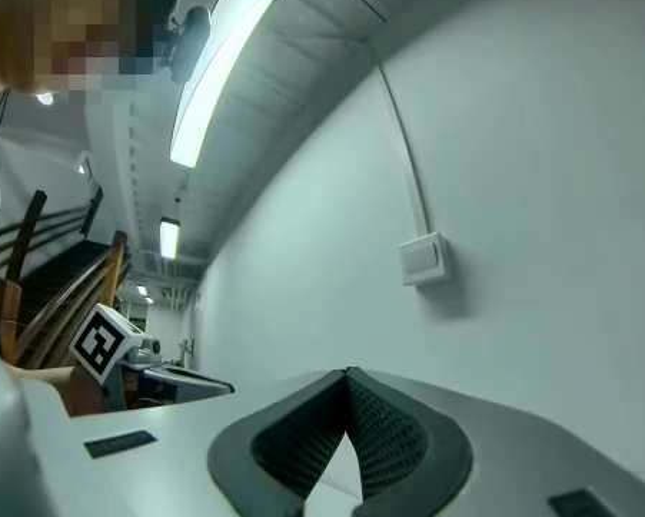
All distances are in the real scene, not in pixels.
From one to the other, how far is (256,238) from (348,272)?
0.918 m

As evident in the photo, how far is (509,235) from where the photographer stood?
28.6 cm

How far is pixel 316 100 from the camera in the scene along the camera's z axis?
1.123m

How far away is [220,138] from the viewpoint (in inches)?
58.97

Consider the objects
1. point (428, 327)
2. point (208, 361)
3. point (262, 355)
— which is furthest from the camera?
point (208, 361)

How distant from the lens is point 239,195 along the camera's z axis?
2.183 m

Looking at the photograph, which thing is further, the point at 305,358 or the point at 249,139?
the point at 249,139

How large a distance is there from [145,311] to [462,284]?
6.574 meters

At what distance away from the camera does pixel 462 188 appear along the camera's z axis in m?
0.370

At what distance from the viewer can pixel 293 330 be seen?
2.527ft

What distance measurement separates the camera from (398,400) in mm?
71

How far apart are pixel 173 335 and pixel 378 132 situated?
603.8cm

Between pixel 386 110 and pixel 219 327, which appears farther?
pixel 219 327

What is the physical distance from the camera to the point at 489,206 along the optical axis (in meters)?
0.321

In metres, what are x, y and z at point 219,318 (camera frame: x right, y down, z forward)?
(-0.931, 0.533, 1.829)

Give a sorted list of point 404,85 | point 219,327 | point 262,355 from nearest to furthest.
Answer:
point 404,85
point 262,355
point 219,327

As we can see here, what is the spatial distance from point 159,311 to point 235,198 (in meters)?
4.571

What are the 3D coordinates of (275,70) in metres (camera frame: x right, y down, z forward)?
(-0.303, -1.117, 1.057)

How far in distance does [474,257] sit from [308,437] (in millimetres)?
387

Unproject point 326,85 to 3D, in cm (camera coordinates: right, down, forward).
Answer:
(0.7, -101.1, 107.3)

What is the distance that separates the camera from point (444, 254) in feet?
1.163

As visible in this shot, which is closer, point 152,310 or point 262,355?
point 262,355

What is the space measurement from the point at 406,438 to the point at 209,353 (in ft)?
8.103
